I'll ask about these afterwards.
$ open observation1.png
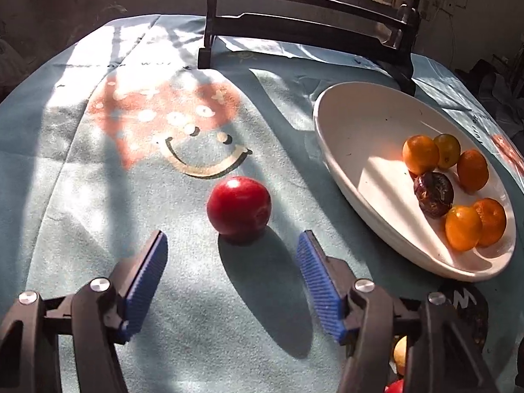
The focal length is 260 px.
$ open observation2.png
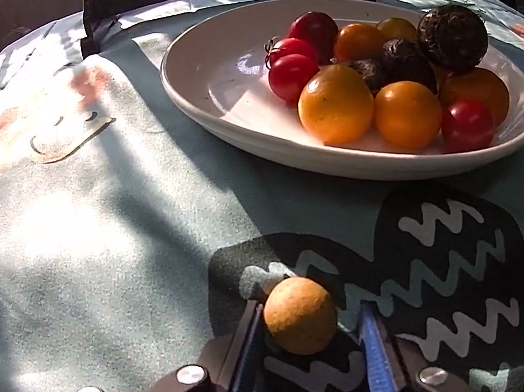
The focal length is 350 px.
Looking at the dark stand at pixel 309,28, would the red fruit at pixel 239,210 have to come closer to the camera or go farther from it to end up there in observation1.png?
Farther.
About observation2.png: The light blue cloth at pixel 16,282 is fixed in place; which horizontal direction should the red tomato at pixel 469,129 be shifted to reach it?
Left.
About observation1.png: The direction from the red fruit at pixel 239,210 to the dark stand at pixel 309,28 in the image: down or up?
Up.
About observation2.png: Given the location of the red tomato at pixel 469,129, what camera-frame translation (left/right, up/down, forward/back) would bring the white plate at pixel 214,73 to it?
14.7 cm right, 5.9 cm down, 6.7 cm back.
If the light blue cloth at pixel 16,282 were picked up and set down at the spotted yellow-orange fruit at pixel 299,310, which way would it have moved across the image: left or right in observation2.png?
Right.
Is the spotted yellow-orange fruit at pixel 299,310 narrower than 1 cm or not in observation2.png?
No.
